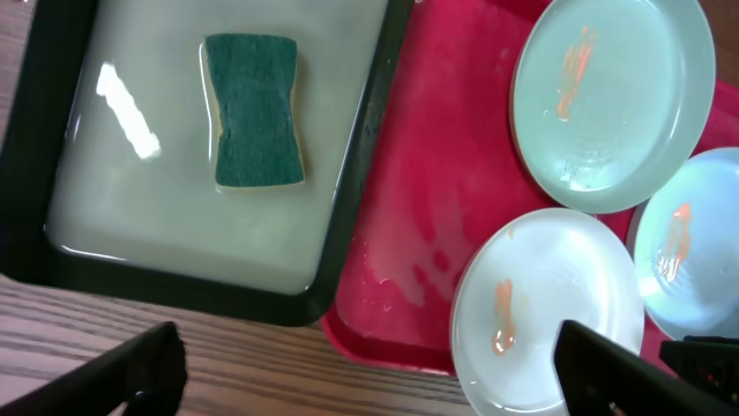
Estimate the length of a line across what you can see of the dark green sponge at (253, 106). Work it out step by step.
True span ~ 8.8 cm
Opposite edges: (250, 35), (258, 186)
Span in the image = sqrt((258 - 250)**2 + (186 - 35)**2) = 151 px
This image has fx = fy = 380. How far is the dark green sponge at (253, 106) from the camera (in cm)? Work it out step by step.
Depth = focal length * true span / span in the image = 380 * 8.8 / 151 = 22.1 cm
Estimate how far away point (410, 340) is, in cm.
29.8
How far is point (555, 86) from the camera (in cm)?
29.9
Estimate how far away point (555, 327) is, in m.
0.320
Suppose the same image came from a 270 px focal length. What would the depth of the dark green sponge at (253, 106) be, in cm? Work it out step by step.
Depth = focal length * true span / span in the image = 270 * 8.8 / 151 = 15.7 cm
